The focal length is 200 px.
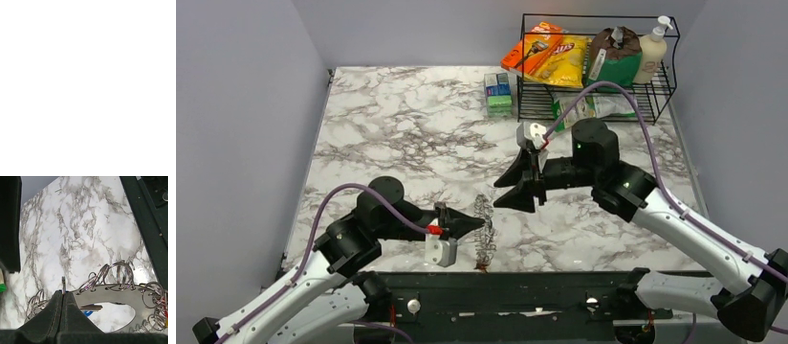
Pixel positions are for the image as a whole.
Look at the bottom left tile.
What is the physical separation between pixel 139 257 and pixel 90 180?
319 mm

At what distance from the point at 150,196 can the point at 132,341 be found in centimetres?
47.6

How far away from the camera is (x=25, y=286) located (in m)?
0.59

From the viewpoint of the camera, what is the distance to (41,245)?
24.46 inches

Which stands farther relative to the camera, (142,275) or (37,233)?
(37,233)

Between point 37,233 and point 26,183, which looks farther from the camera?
point 26,183

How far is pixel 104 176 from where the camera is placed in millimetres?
584

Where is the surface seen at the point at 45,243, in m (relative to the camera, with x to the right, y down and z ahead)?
(-0.120, -0.052, 0.617)

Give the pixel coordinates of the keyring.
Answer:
(112, 287)

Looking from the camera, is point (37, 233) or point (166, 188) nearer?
point (166, 188)

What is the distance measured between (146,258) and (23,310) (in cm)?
35.9

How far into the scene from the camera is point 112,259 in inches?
17.87

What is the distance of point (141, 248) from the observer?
0.42 metres

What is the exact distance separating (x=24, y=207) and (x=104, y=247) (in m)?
0.45

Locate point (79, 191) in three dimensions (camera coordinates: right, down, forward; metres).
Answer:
(-0.013, -0.210, 0.624)

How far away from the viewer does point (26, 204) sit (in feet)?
2.58

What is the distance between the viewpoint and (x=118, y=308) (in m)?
0.40

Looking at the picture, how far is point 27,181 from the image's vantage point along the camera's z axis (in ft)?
2.51
